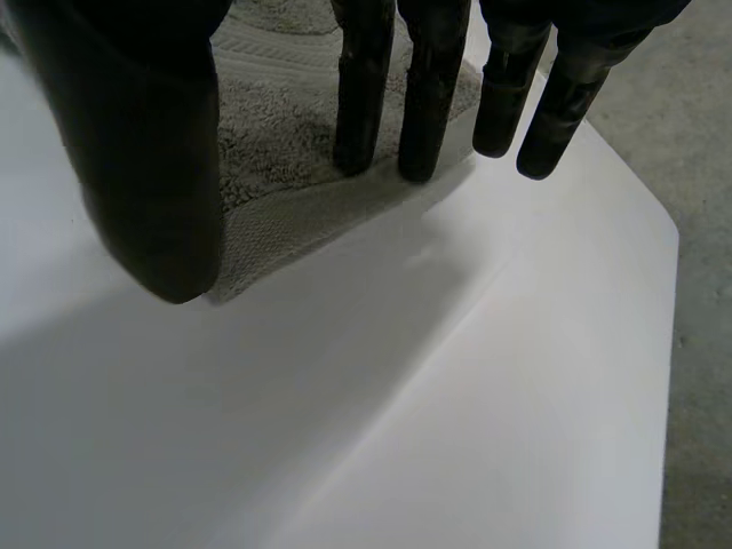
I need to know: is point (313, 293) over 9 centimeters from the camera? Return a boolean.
True
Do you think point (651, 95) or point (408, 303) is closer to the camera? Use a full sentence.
Of point (651, 95) and point (408, 303), nearest the camera position is point (408, 303).
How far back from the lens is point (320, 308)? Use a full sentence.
Along the camera's viewing axis, point (320, 308) is 15.6 centimeters out.
